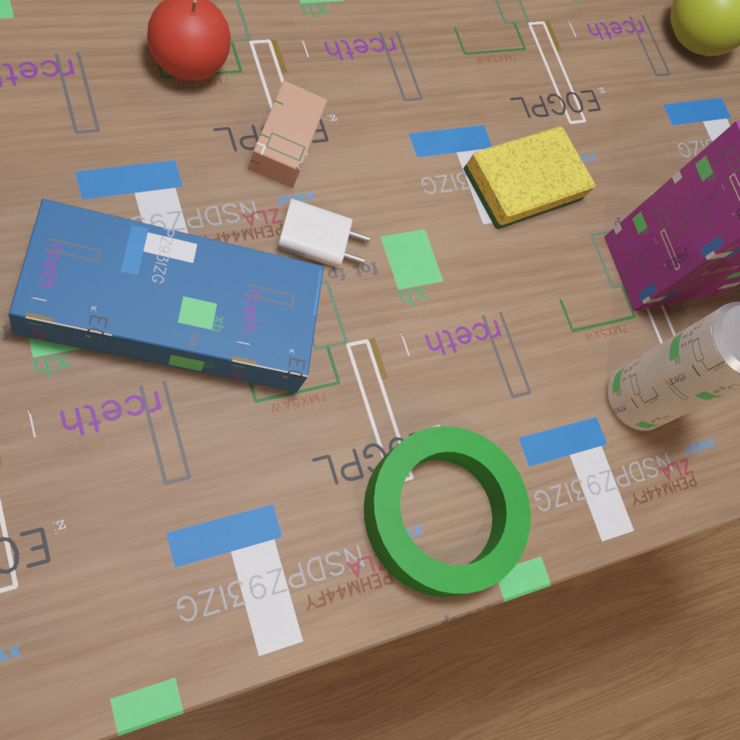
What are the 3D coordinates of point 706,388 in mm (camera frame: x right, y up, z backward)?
(224, -13, -583)

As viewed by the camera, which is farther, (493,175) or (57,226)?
(493,175)

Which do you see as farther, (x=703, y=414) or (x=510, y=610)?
(x=510, y=610)

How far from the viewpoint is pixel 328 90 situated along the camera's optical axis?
694mm

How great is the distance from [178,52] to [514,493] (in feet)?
1.27

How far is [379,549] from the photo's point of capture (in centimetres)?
57.1

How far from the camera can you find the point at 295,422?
0.59m

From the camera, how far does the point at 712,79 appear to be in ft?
2.71

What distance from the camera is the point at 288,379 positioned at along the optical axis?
57.8 cm

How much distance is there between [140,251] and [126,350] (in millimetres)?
65

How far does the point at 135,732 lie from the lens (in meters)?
1.19

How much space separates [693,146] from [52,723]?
27.06 inches

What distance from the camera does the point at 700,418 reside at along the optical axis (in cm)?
69.4

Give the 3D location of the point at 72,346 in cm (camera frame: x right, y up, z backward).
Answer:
(-19.2, 1.5, -56.6)

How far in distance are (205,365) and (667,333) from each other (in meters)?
0.38

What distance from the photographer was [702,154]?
609 mm

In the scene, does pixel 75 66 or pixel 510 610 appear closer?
pixel 75 66
